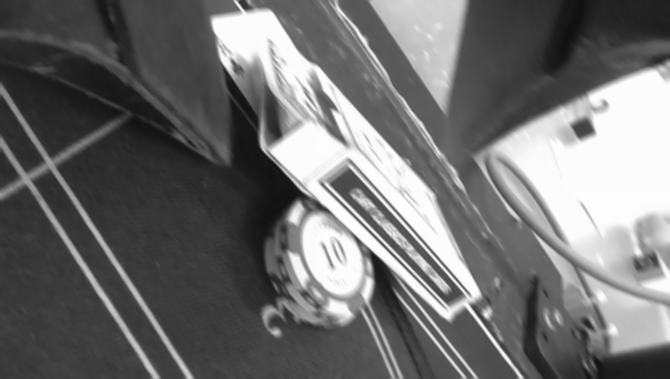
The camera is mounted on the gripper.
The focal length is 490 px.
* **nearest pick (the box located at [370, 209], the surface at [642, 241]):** box located at [370, 209]
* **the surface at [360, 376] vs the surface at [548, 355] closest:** surface at [360, 376]
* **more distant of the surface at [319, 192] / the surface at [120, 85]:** surface at [319, 192]
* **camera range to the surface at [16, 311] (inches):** 3.8
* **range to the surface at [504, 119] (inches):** 4.1
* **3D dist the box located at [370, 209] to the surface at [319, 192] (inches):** 0.7
